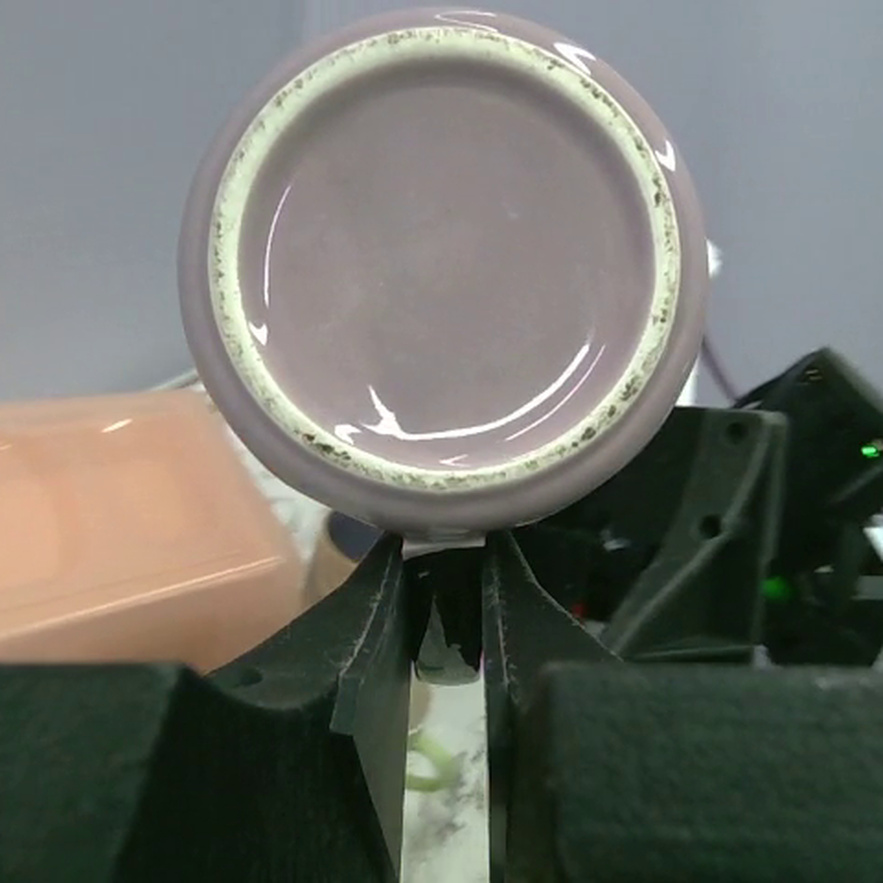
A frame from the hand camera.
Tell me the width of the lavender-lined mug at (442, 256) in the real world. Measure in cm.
I'd estimate 8.1 cm.

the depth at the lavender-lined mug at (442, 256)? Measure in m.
About 0.115 m from the camera.

